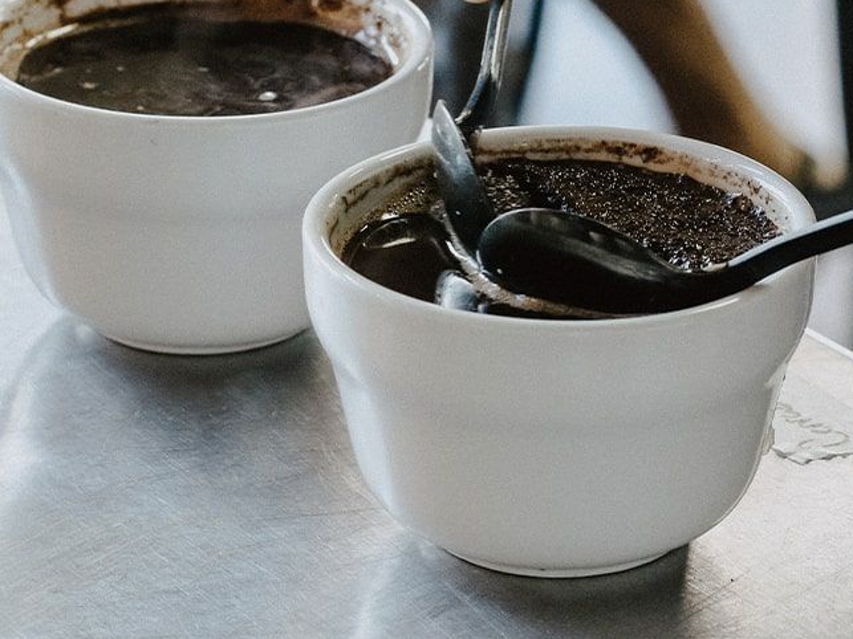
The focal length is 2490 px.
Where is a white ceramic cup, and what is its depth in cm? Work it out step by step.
Pixel: (553, 386)
Endpoints: (334, 370), (776, 398)
Span in the image = √((776 - 334)² + (398 - 370)²) = 443 px
True span ≈ 8.5 cm
Distance from the camera = focal length × true span / span in the image = 2490 × 8.5 / 443 = 47.8 cm
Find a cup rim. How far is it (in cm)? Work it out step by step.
Pixel: (541, 133)
Endpoints: (303, 240), (812, 212)
Span in the image = √((812 - 303)² + (240 - 212)²) = 510 px
True span ≈ 10.4 cm
Distance from the camera = focal length × true span / span in the image = 2490 × 10.4 / 510 = 50.8 cm
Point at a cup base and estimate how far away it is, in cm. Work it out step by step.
Pixel: (559, 569)
Endpoints: (450, 553), (675, 548)
Span in the image = √((675 - 450)² + (553 - 548)²) = 225 px
True span ≈ 4.6 cm
Distance from the camera = focal length × true span / span in the image = 2490 × 4.6 / 225 = 50.9 cm
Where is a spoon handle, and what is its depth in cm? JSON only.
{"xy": [816, 240], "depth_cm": 47.0}
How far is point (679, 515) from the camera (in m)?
0.490
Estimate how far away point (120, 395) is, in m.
0.567
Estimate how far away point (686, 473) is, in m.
0.485
